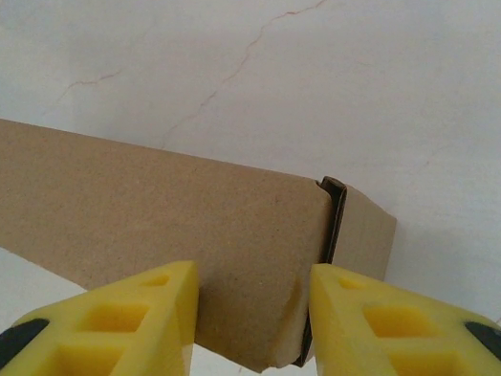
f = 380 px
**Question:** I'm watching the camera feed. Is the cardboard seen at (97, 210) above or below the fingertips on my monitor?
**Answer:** Above.

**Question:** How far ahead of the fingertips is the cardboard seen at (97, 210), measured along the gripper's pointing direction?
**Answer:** 38 mm.

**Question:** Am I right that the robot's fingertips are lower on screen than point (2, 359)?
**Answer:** No.

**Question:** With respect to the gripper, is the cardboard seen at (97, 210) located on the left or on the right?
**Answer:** left

